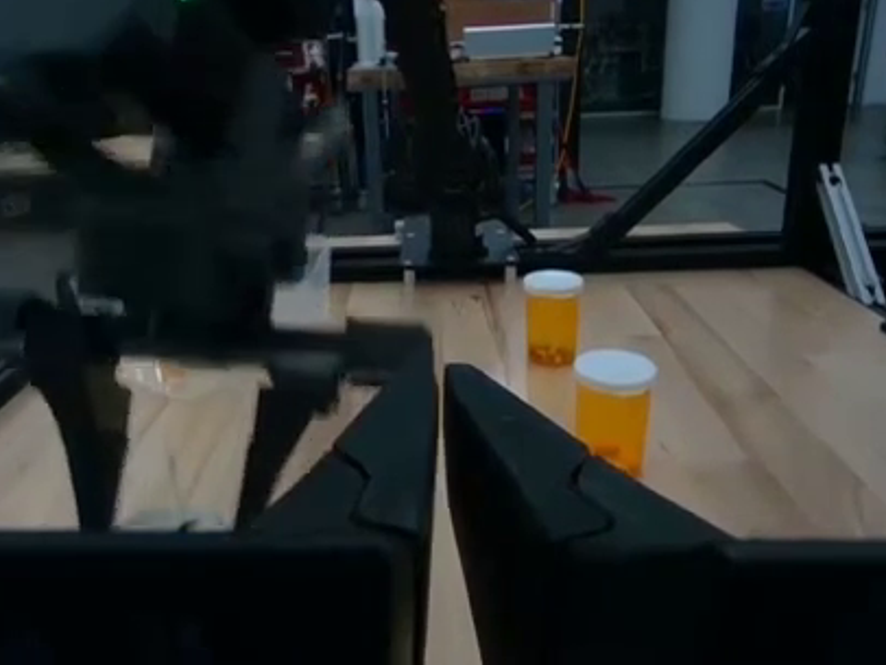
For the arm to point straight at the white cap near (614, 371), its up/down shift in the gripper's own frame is 132 millimeters down.
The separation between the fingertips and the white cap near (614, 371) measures 318 millimeters.
